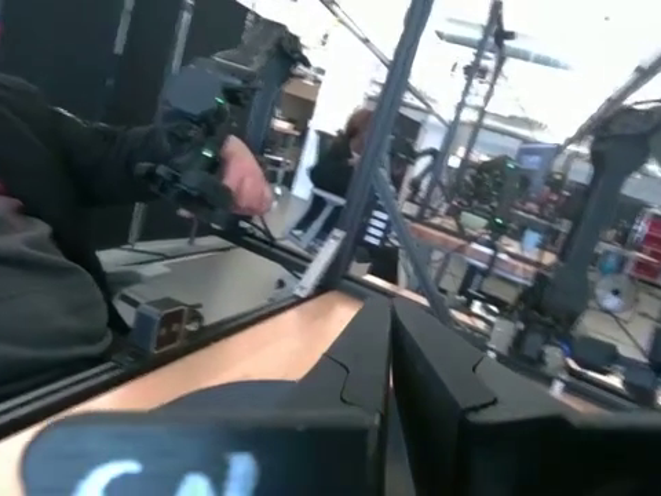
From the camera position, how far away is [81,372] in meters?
0.395

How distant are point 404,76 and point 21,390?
2.166 ft

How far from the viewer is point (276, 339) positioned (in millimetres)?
576

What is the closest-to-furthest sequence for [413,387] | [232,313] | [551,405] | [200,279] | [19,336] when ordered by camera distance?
[551,405], [413,387], [19,336], [232,313], [200,279]

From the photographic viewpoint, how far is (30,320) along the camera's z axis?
383 millimetres

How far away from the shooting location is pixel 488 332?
0.786m

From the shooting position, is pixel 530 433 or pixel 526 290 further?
pixel 526 290

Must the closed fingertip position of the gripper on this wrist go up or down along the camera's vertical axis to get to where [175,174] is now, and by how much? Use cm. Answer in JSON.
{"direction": "up", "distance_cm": 9.4}

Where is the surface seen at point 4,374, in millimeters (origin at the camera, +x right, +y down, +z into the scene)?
(-261, 101, 362)

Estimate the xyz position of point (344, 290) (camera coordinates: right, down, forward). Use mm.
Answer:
(27, 76, 814)

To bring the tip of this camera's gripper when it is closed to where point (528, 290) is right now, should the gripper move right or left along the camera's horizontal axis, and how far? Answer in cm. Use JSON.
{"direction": "right", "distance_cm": 30.0}

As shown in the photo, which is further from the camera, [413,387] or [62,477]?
[413,387]

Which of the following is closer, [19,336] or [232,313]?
[19,336]

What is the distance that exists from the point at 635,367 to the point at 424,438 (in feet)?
1.573

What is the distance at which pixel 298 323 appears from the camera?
2.100 feet

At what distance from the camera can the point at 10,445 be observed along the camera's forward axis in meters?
0.304

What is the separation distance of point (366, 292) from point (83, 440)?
774 mm

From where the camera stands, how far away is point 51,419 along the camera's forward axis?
348 millimetres

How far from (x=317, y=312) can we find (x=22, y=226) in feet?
1.328

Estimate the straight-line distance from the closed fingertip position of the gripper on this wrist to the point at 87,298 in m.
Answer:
0.424

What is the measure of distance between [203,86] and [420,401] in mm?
446

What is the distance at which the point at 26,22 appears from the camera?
1.566 meters

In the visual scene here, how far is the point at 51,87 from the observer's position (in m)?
1.725

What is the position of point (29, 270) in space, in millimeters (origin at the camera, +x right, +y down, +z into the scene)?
(-263, 20, 393)

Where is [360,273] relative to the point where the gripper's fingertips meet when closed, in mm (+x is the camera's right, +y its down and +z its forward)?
(45, 31, 744)

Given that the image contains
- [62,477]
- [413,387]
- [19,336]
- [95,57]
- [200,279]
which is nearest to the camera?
[62,477]
